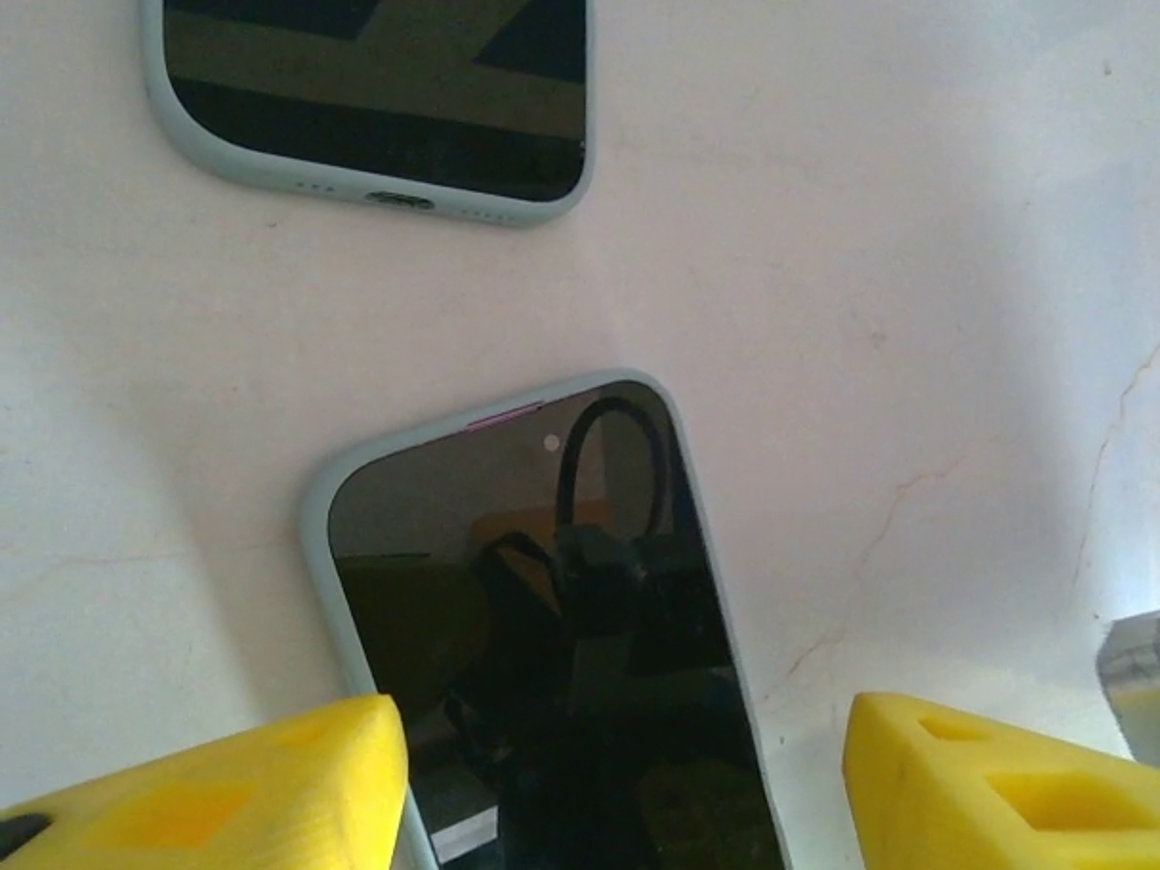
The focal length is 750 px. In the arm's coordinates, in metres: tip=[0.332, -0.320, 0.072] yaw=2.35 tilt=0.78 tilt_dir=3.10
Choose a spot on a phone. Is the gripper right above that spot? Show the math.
Phone: at (426, 105)
Going straight down, the gripper lands at: (461, 660)
Offset right in the image ~ -0.010 m
Offset up in the image ~ 0.095 m
Image right, in the arm's axes = (cos(yaw), sin(yaw)) = (cos(2.35), sin(2.35)) = (-0.703, 0.711)
Image up, in the arm's axes = (-sin(yaw), cos(yaw)) = (-0.711, -0.703)
Move = offset right * image right + offset up * image up = -0.010 * (-0.703, 0.711) + 0.095 * (-0.711, -0.703) = (-0.061, -0.074) m
Goal = tip + move = (0.332, -0.320) + (-0.061, -0.074) = (0.271, -0.394) m
Length of the move = sqrt((-0.061)**2 + (-0.074)**2) = 0.096 m
Lined up (within 0.02 m)? 0.096 >= 0.02, so no
